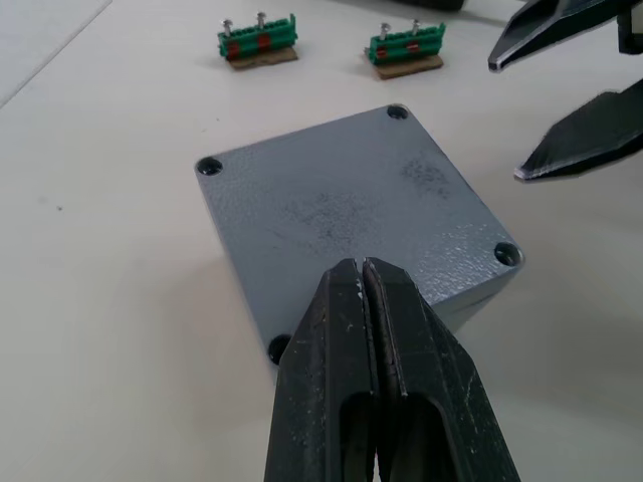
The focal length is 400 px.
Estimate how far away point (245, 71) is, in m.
0.256
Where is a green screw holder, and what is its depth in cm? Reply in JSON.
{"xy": [244, 42], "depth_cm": 23.8}
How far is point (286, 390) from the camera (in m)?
0.060
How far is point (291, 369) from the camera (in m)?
0.063
